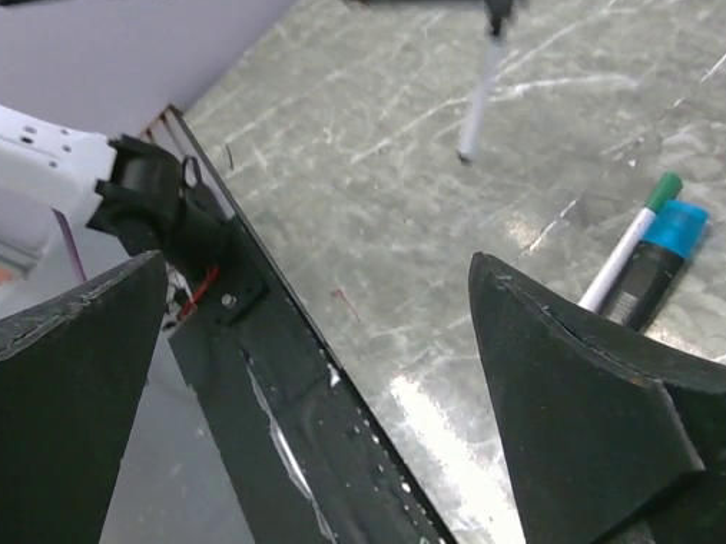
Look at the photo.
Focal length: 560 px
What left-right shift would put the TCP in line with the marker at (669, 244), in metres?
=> 0.21 m right.
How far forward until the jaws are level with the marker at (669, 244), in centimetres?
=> 11 cm.
